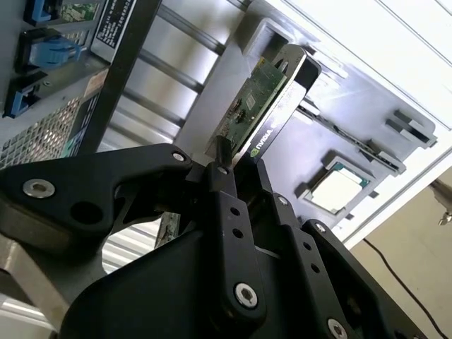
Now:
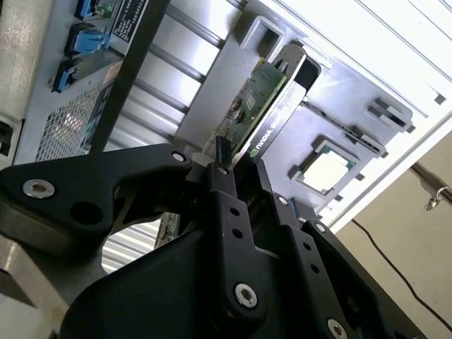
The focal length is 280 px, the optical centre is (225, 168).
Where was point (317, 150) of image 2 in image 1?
[328, 167]
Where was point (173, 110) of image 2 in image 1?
[167, 123]
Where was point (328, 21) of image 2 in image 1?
[342, 23]
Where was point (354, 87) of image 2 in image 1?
[371, 97]
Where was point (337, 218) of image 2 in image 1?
[348, 237]
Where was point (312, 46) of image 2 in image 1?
[324, 52]
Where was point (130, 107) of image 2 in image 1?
[119, 120]
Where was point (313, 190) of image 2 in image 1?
[323, 209]
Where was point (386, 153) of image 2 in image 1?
[404, 170]
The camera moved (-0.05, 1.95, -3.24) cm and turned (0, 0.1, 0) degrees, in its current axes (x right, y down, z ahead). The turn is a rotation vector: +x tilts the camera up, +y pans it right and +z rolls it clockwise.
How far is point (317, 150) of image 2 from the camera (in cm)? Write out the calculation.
In image 1: (328, 167)
Lens distortion: small
Corrected for the turn = (328, 167) rotated by (0, -0.1, 0) degrees = (327, 167)
Shift in y = 167 − 150 = 17 px
Pixels from centre = 167 − 168 = -1 px
Depth = (focal length × move down − pixels from centre × move ahead) / shift = (280 × 1.95 − (-1) × (-3.24)) / 17 = (546 − 3.24) / 17 = 542.76 / 17 = 31.9 cm
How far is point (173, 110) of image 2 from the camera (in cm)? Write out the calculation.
In image 1: (167, 123)
Lens distortion: small
Corrected for the turn = (167, 123) rotated by (0, -0.1, 0) degrees = (166, 123)
Shift in y = 123 − 110 = 13 px
Pixels from centre = 123 − 168 = -45 px
Depth = (focal length × move down − pixels from centre × move ahead) / shift = (280 × 1.95 − (-45) × (-3.24)) / 13 = (546 − 145.8) / 13 = 400.2 / 13 = 30.8 cm
